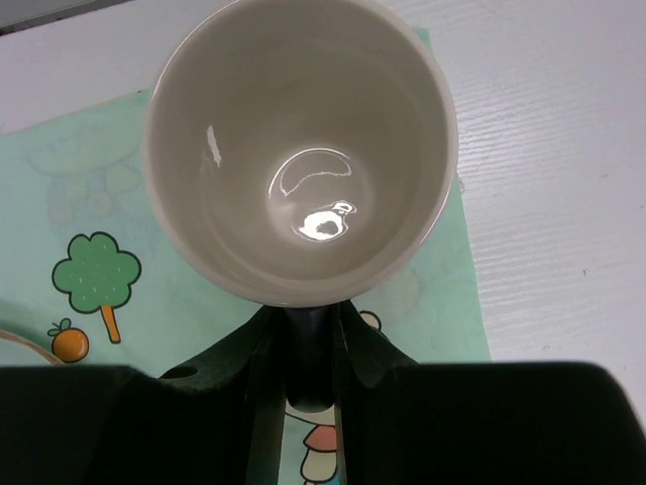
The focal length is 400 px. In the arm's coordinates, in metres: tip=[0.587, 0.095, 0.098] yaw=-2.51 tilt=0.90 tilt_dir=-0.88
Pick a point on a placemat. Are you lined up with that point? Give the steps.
Placemat: at (139, 310)
Going straight down, the gripper lands at: (310, 297)
Error right in the picture: about -0.100 m
Error up in the picture: about -0.013 m
Picture right, in the arm's axes = (cos(yaw), sin(yaw)) = (cos(-2.51), sin(-2.51)) = (-0.807, -0.590)
Picture up, in the arm's axes = (-sin(yaw), cos(yaw)) = (0.590, -0.807)
Move = error right * picture right + error up * picture up = -0.100 * (-0.807, -0.590) + (-0.013) * (0.590, -0.807) = (0.073, 0.069) m
Goal = tip + move = (0.587, 0.095) + (0.073, 0.069) = (0.660, 0.164) m
Distance to move = sqrt(0.073^2 + 0.069^2) = 0.100 m
Lined up (within 0.02 m)? 0.100 >= 0.02, so no
